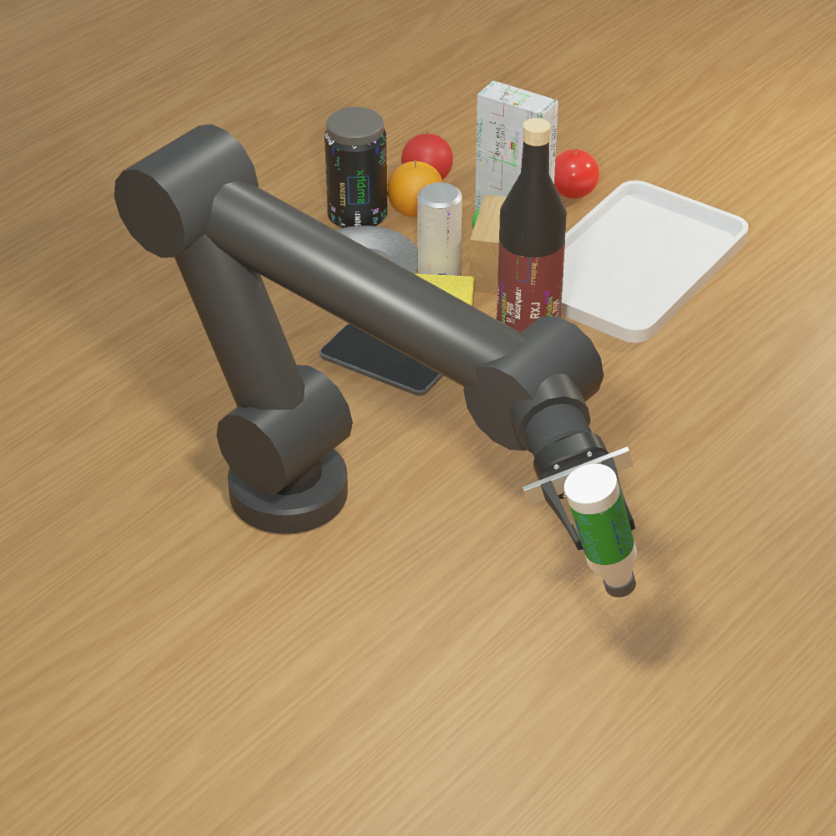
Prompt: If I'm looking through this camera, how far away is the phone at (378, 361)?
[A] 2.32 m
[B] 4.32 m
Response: A

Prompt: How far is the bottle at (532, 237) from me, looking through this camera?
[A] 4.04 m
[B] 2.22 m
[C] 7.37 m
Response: B

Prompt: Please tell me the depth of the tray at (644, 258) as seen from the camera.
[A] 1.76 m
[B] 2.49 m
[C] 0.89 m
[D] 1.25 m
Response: B

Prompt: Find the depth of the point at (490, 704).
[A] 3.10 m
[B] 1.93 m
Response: B

